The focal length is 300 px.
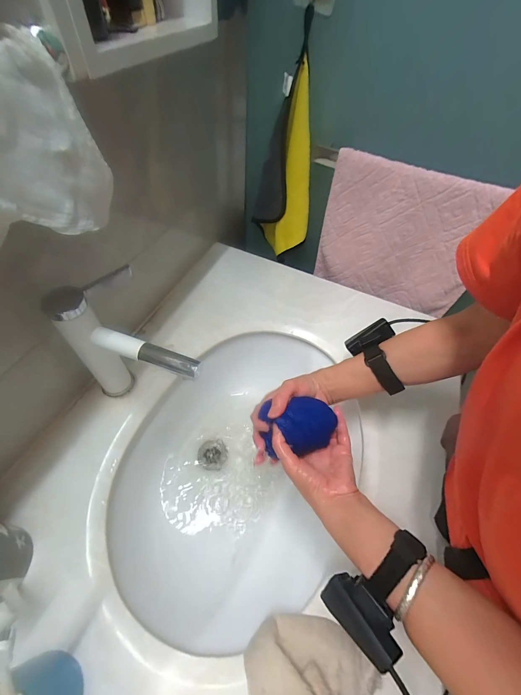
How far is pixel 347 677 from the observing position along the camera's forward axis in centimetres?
31.5

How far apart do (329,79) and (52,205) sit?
0.597 metres

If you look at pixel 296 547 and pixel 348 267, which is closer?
pixel 296 547

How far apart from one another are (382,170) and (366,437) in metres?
0.465

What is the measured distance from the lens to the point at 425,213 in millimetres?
548

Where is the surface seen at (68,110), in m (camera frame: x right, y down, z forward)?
(-0.137, -0.169, 0.211)

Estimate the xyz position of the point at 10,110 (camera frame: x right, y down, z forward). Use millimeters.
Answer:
(-160, -152, 189)

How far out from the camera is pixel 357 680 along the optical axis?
1.039 feet

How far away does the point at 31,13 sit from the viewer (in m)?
0.193

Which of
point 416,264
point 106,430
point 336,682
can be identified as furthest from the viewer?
point 416,264

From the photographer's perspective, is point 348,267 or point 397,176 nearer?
point 397,176

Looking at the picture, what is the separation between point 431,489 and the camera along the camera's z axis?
0.437m

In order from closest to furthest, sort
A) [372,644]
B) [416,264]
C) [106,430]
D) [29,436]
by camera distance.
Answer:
[372,644]
[29,436]
[106,430]
[416,264]

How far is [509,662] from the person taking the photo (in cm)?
20.6

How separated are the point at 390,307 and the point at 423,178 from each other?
244 millimetres

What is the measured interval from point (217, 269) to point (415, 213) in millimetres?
427

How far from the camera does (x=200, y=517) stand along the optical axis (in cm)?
52.1

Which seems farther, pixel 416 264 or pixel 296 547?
pixel 416 264

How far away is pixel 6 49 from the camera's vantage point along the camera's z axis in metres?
0.180

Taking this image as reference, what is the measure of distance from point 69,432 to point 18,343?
0.500 feet

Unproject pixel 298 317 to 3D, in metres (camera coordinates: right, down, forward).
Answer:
(0.080, -0.065, 0.630)

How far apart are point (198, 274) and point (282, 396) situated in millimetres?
407

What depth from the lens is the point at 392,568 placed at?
26.9cm
